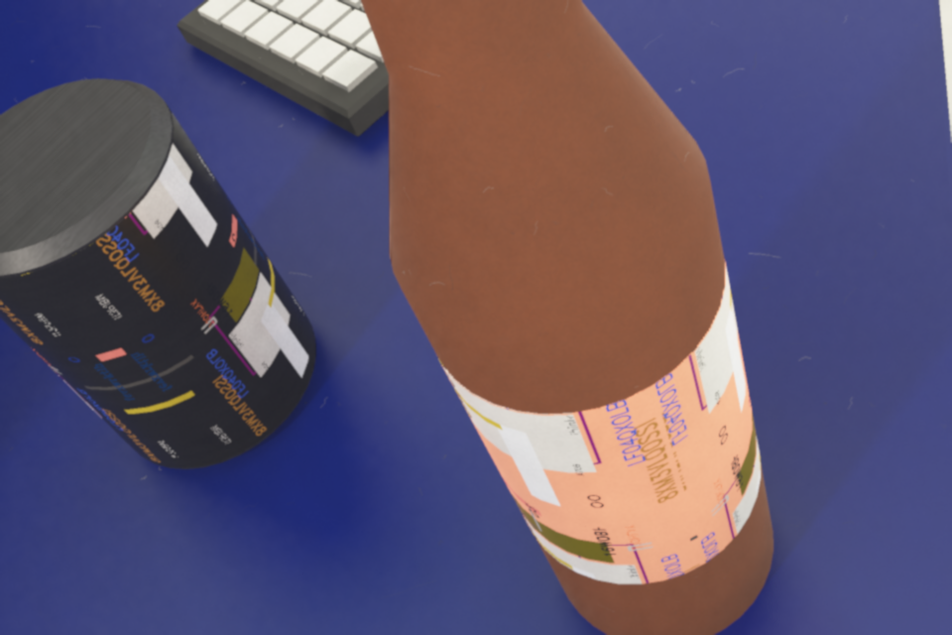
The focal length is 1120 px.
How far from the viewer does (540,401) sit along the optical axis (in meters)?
0.202

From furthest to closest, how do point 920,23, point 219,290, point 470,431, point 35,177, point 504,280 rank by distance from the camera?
point 920,23
point 470,431
point 219,290
point 35,177
point 504,280

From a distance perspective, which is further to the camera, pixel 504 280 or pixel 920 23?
pixel 920 23

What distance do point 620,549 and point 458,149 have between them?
114mm

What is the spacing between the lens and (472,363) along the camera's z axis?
7.87 inches

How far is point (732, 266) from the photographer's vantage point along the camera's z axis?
1.177ft

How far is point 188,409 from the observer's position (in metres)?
0.342

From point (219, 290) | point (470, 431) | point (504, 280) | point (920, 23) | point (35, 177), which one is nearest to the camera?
point (504, 280)

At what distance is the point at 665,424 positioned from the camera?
0.213 m

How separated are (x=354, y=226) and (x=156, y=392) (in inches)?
4.52

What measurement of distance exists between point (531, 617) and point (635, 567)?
0.062 meters

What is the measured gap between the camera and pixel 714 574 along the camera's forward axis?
0.266m

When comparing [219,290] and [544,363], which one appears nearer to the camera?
[544,363]

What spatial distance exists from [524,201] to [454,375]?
51 mm

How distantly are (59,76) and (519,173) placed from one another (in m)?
0.436

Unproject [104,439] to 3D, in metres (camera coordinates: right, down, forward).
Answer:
(-0.129, 0.042, 0.391)

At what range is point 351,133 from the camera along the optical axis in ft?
1.486

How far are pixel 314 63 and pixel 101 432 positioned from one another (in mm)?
171

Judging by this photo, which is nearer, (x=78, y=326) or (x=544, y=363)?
(x=544, y=363)

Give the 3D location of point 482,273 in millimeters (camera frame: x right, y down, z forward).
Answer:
(1, -7, 182)

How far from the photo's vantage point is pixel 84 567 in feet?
1.181

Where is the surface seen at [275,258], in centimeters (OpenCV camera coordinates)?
(-7.5, -2.2, 42.2)

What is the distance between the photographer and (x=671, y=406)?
0.210 m
